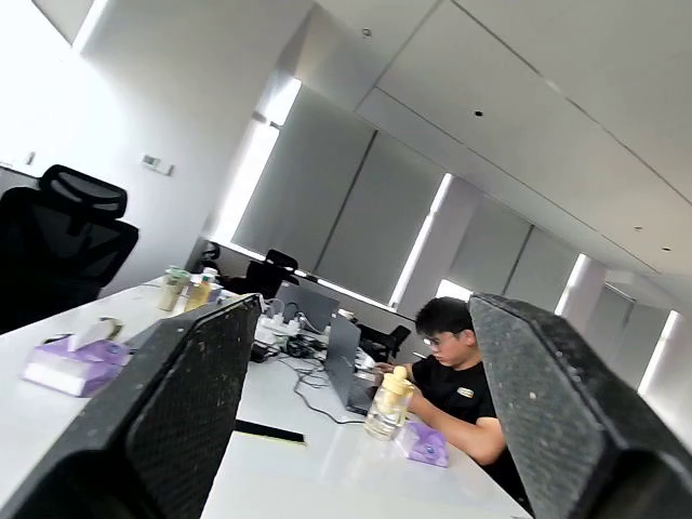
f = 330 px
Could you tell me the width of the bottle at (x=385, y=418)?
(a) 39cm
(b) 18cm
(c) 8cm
(c)
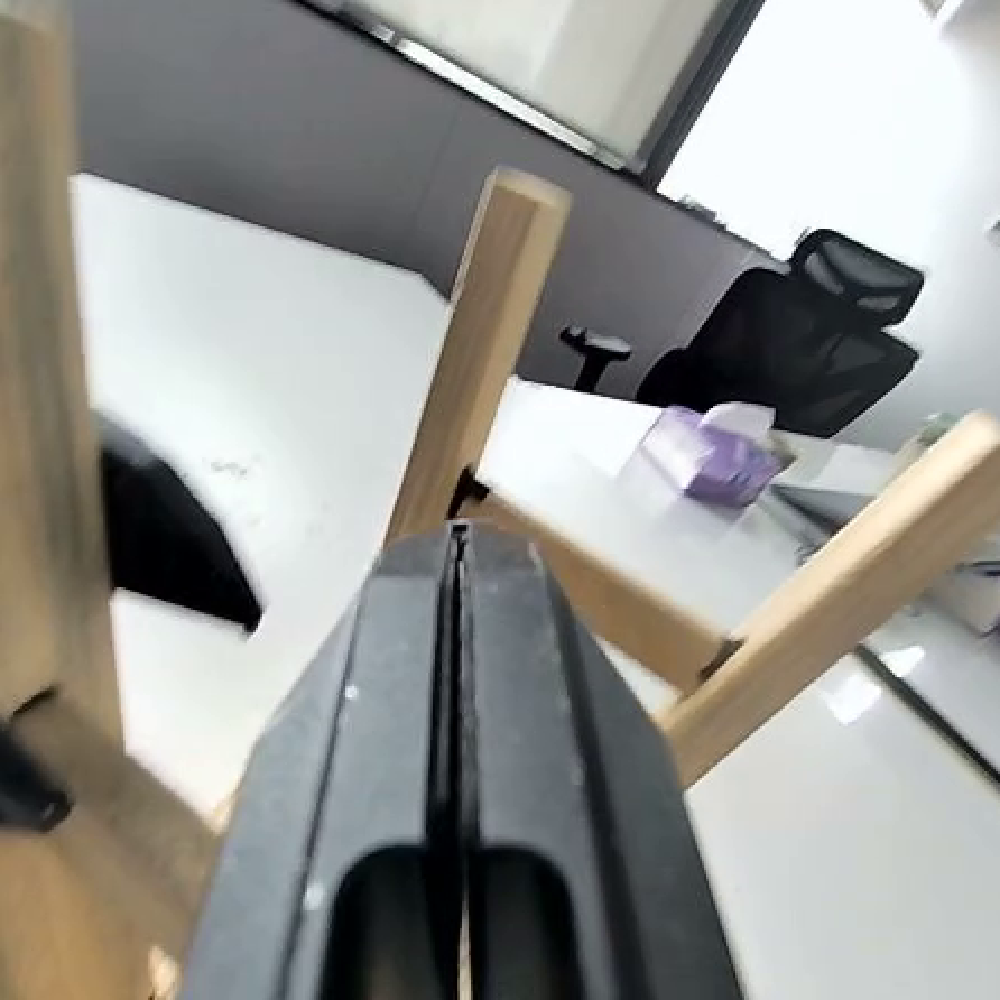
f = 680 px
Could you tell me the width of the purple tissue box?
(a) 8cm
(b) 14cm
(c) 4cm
(a)
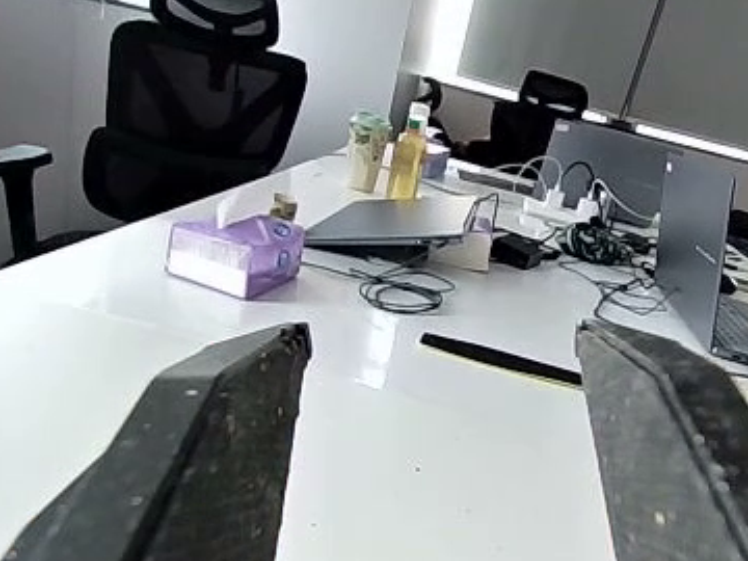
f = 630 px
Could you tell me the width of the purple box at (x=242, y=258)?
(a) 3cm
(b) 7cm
(b)
